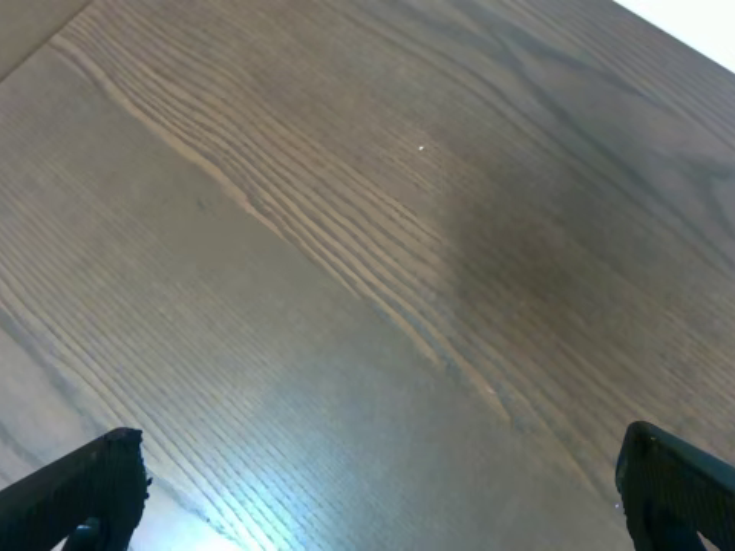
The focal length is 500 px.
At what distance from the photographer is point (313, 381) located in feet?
1.194

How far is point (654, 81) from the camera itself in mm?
421

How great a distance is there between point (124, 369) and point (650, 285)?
40.2 centimetres

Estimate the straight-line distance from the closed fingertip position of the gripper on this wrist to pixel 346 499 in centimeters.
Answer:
27.7

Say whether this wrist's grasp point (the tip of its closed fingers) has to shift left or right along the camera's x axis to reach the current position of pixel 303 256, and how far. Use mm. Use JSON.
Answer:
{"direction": "left", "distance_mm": 49}

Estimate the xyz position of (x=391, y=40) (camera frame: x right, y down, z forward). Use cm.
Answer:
(2.1, -20.7, 43.6)

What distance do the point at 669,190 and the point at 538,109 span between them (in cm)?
12.5

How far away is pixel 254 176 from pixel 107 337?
0.167 meters

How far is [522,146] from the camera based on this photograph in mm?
408

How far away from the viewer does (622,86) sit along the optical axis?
420mm

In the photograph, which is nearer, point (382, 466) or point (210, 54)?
point (382, 466)

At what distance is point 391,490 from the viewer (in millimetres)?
344

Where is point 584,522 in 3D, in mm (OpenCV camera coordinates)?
(149, 170, 337)

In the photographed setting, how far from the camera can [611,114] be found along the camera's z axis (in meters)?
0.414

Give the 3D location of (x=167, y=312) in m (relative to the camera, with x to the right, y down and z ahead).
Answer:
(-0.152, 0.029, 0.378)

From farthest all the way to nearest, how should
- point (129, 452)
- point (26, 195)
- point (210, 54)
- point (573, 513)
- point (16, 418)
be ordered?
1. point (210, 54)
2. point (26, 195)
3. point (16, 418)
4. point (573, 513)
5. point (129, 452)

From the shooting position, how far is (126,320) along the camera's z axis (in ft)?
1.238

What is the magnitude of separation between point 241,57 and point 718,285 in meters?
0.433

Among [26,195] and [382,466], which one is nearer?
[382,466]

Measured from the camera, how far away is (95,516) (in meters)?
0.080

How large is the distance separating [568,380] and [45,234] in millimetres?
420

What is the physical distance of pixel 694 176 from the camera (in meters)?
0.399

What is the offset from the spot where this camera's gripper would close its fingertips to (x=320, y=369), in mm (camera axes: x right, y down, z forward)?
(-34, 35, 271)

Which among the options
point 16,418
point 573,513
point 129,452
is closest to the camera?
point 129,452

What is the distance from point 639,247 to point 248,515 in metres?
0.352

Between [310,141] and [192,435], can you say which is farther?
[310,141]

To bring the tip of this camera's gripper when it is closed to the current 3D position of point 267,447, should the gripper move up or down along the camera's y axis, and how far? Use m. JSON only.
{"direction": "down", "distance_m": 0.089}
